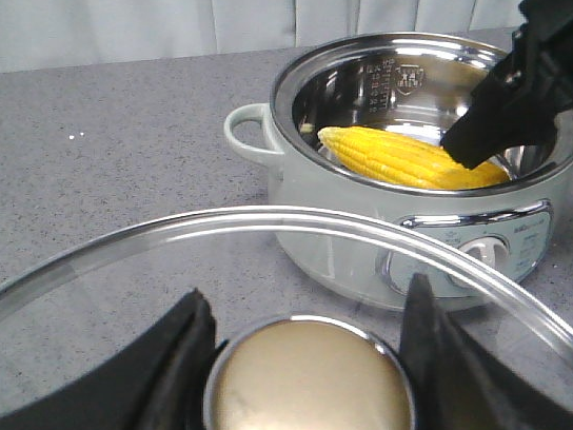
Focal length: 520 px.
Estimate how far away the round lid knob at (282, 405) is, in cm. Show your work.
Physical size ≈ 3.8 cm
Opposite edges: (204, 410), (411, 398)
Size in the image = √((411 - 204)² + (410 - 398)²) = 207 px
Depth = focal length · physical size / size in the image = 520 · 3.8 / 207 = 9.5 cm
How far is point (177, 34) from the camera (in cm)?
71.8
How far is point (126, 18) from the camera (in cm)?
68.8
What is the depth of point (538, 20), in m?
0.29
